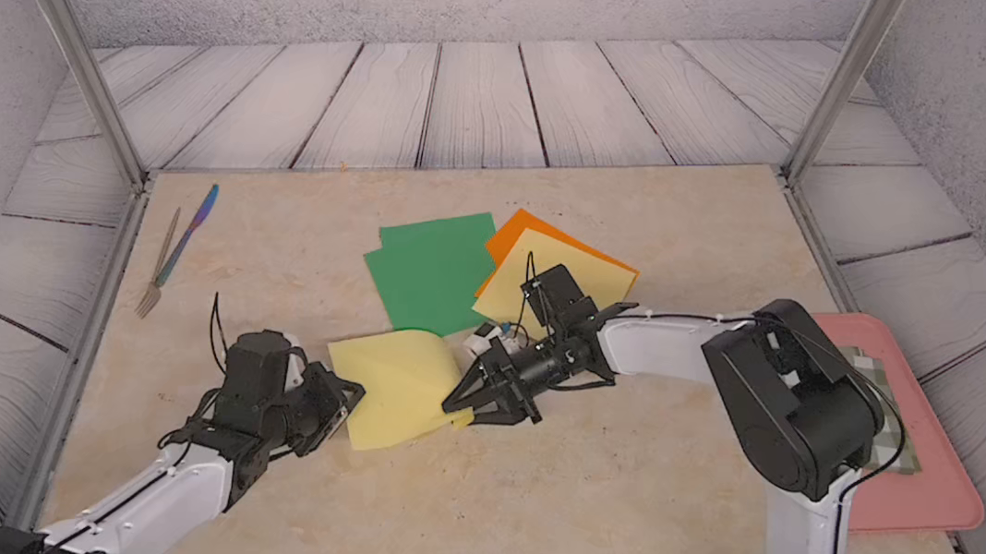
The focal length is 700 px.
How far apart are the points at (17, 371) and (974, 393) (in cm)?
123.3
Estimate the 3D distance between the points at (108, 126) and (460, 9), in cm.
61.5
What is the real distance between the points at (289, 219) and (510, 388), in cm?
52.6
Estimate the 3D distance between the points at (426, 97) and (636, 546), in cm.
72.3
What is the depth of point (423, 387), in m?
0.880
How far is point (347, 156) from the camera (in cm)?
124.8
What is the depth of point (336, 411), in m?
0.779
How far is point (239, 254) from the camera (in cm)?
112.9
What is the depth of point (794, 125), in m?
1.203
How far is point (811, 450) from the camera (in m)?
0.515
